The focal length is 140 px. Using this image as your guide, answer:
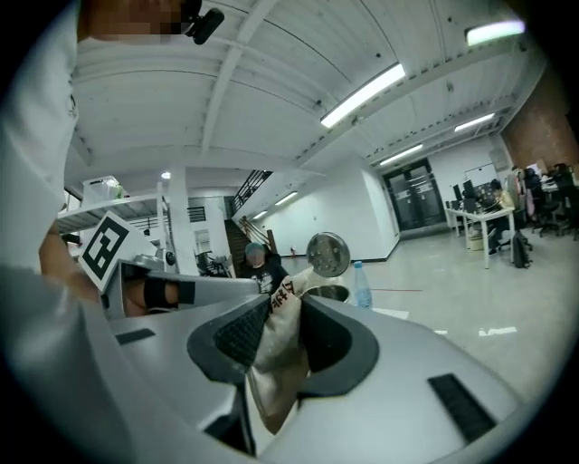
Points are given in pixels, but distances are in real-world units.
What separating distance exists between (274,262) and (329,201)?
119.17 inches

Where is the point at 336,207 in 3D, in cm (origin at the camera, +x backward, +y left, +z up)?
(-373.2, -134.8, 65.9)

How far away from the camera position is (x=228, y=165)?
83.12 inches

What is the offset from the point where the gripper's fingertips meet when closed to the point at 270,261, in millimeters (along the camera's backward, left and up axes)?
(-1346, 191, -282)

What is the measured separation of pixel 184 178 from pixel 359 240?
3.90 metres

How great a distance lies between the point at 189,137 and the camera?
1.50 metres

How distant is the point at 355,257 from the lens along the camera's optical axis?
3.53 m

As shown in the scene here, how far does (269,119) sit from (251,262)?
1.96 metres

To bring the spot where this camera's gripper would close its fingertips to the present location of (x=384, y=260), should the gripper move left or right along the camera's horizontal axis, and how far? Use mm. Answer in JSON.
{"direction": "right", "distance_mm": 2334}

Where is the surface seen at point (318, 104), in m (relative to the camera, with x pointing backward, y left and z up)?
(-1.510, -0.417, 1.772)

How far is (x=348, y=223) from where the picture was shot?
3532 mm

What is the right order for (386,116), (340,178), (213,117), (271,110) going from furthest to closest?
(340,178), (386,116), (271,110), (213,117)

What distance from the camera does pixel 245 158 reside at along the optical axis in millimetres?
2256

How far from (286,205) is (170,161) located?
4.20 meters

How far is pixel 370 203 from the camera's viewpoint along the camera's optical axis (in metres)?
3.00

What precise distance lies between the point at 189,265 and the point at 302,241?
13.077 feet

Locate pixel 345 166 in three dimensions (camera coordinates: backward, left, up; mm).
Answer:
(-3308, -1484, 1704)

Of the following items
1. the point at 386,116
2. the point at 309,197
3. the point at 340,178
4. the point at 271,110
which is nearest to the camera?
the point at 271,110

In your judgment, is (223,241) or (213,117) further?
(223,241)

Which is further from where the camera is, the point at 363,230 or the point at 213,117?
the point at 363,230

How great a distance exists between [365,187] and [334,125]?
5.492 feet

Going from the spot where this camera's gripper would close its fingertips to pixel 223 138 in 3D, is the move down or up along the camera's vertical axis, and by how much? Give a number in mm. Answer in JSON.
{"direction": "up", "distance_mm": 1478}

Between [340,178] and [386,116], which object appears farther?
[340,178]

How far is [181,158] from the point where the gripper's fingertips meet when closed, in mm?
2430

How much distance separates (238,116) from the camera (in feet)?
4.82

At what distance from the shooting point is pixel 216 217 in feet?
11.65

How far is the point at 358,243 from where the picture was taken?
11.097 ft
